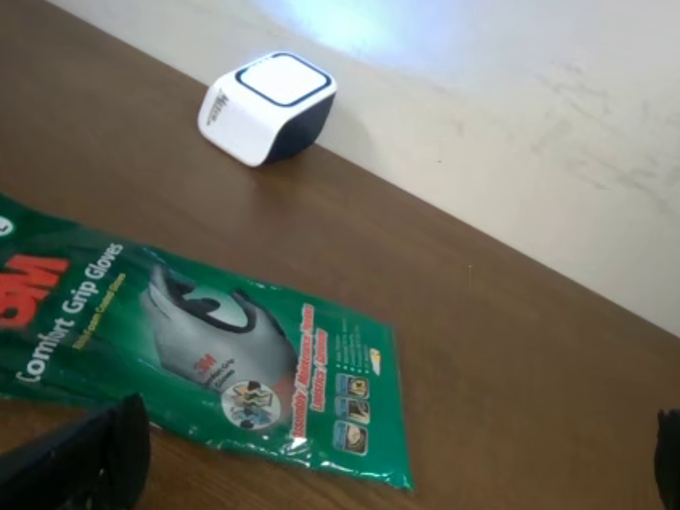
In the real scene, the spot at <397, 386> and the spot at <483, 192> are separated by 35 centimetres, point to point.
Of the spot at <131, 263> and the spot at <566, 123>, the one sitting further away is the spot at <566, 123>.
In the depth comparison of the spot at <90, 266> and the spot at <470, 168>, the closer one is the spot at <90, 266>.
